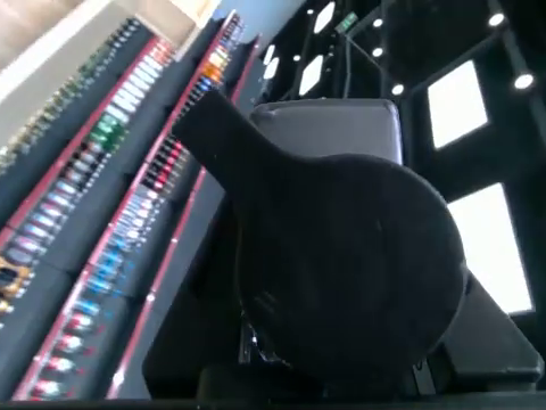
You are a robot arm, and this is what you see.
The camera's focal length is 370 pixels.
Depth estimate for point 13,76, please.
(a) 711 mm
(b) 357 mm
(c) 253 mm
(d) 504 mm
(d)
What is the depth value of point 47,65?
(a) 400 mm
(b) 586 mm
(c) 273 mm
(b)
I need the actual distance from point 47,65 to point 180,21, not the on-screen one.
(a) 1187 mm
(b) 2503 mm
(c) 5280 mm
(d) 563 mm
(d)
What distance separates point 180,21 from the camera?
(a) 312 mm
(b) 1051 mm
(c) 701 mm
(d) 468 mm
(b)
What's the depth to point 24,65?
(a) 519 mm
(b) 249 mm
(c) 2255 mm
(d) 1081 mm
(a)
